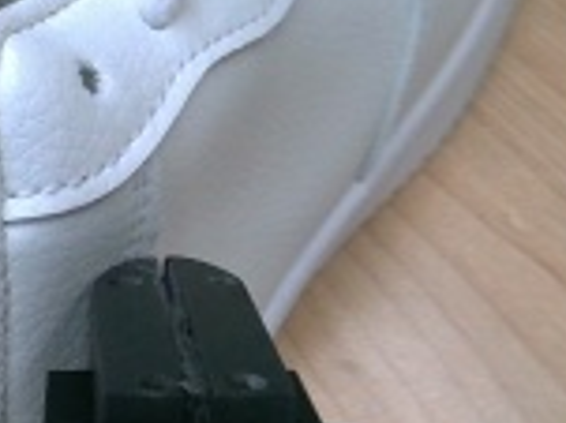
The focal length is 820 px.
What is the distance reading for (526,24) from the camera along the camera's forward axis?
211 mm

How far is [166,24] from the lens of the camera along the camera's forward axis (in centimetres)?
11.4

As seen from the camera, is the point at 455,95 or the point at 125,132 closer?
the point at 125,132

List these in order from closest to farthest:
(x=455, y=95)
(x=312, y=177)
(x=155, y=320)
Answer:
1. (x=155, y=320)
2. (x=312, y=177)
3. (x=455, y=95)

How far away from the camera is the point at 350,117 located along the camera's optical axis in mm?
169

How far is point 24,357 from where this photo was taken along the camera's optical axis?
99 mm

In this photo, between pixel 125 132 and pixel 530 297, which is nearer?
pixel 125 132

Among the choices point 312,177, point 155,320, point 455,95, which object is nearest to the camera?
point 155,320

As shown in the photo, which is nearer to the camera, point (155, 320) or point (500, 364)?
point (155, 320)

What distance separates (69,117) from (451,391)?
0.103m

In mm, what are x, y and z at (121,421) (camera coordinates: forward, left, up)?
(76, 15, -20)

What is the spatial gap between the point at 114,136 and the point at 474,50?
0.114 metres

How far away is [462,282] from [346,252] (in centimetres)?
2.4

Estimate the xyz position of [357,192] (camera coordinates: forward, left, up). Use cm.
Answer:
(17.8, -1.4, 0.4)

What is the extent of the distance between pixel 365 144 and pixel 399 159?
0.51 inches

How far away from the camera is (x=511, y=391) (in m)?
0.168

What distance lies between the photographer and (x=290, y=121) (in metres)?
0.150

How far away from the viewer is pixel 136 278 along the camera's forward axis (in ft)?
0.349

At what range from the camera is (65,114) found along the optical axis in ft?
0.314

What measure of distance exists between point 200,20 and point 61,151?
35 mm

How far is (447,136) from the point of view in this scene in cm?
19.7

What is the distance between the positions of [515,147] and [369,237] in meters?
0.038

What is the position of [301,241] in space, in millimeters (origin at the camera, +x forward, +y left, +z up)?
(167, -3, -6)
